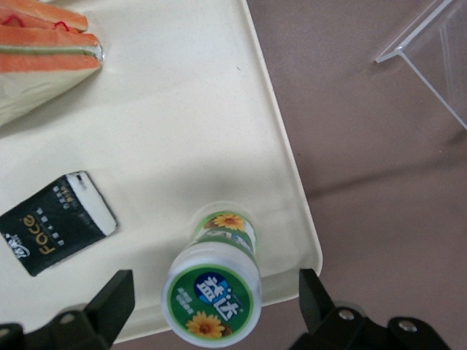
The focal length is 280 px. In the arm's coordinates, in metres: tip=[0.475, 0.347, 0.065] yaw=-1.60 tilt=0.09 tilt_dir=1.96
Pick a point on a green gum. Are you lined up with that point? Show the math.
Green gum: at (215, 281)
Spot straight below the gripper: (219, 271)
Offset right in the image ≈ 0.000 m
Offset up in the image ≈ 0.000 m
Image right, in the arm's axes = (cos(yaw), sin(yaw)) = (cos(-1.60), sin(-1.60)) = (-0.029, -1.000)
Image up, in the arm's axes = (-sin(yaw), cos(yaw)) = (1.000, -0.029)
Move = offset right · image right + offset up · image up = 0.000 · (-0.029, -1.000) + 0.000 · (1.000, -0.029) = (0.000, 0.000) m
Target = tip + move = (0.475, 0.347) + (0.000, 0.000) = (0.475, 0.347) m
Length of the move = √(0.000² + 0.000²) = 0.000 m
Lined up (within 0.02 m)? 0.000 < 0.02, so yes
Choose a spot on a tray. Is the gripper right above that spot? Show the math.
Tray: at (189, 131)
Spot straight below the gripper: (219, 271)
Offset right in the image ≈ -0.031 m
Offset up in the image ≈ 0.076 m
Image right, in the arm's axes = (cos(yaw), sin(yaw)) = (cos(-1.60), sin(-1.60)) = (-0.029, -1.000)
Image up, in the arm's axes = (-sin(yaw), cos(yaw)) = (1.000, -0.029)
Move = offset right · image right + offset up · image up = -0.031 · (-0.029, -1.000) + 0.076 · (1.000, -0.029) = (0.077, 0.029) m
Target = tip + move = (0.475, 0.347) + (0.077, 0.029) = (0.552, 0.376) m
Length of the move = √(0.077² + 0.029²) = 0.082 m
Lined up (within 0.02 m)? 0.082 ≥ 0.02, so no
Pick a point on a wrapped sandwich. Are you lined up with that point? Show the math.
Wrapped sandwich: at (44, 55)
Spot straight below the gripper: (219, 271)
Offset right in the image ≈ -0.107 m
Offset up in the image ≈ 0.124 m
Image right, in the arm's axes = (cos(yaw), sin(yaw)) = (cos(-1.60), sin(-1.60)) = (-0.029, -1.000)
Image up, in the arm's axes = (-sin(yaw), cos(yaw)) = (1.000, -0.029)
Move = offset right · image right + offset up · image up = -0.107 · (-0.029, -1.000) + 0.124 · (1.000, -0.029) = (0.127, 0.103) m
Target = tip + move = (0.475, 0.347) + (0.127, 0.103) = (0.602, 0.450) m
Length of the move = √(0.127² + 0.103²) = 0.164 m
Lined up (within 0.02 m)? 0.164 ≥ 0.02, so no
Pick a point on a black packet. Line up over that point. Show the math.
Black packet: at (55, 232)
Spot straight below the gripper: (219, 271)
Offset right in the image ≈ -0.127 m
Offset up in the image ≈ 0.005 m
Image right, in the arm's axes = (cos(yaw), sin(yaw)) = (cos(-1.60), sin(-1.60)) = (-0.029, -1.000)
Image up, in the arm's axes = (-sin(yaw), cos(yaw)) = (1.000, -0.029)
Move = offset right · image right + offset up · image up = -0.127 · (-0.029, -1.000) + 0.005 · (1.000, -0.029) = (0.009, 0.127) m
Target = tip + move = (0.475, 0.347) + (0.009, 0.127) = (0.484, 0.474) m
Length of the move = √(0.009² + 0.127²) = 0.127 m
Lined up before moving (within 0.02 m)? 0.127 ≥ 0.02, so no
